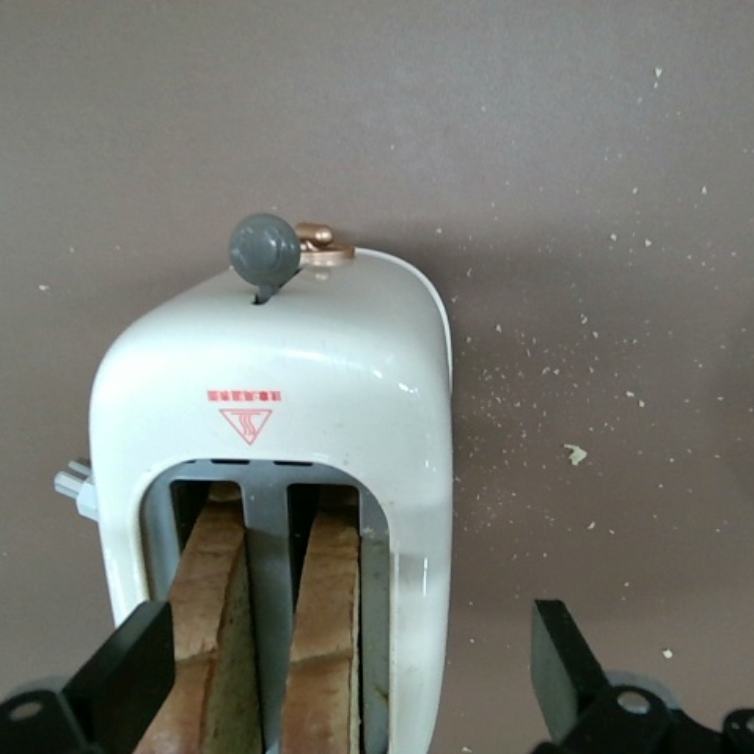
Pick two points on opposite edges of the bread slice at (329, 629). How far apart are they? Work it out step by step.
Physical span ≈ 1.9 cm
Edges: (294, 629), (357, 629)
Span in the image = 357 - 294 = 63 px
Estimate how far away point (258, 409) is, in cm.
19.8
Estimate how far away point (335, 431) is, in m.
0.198
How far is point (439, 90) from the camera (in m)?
0.312
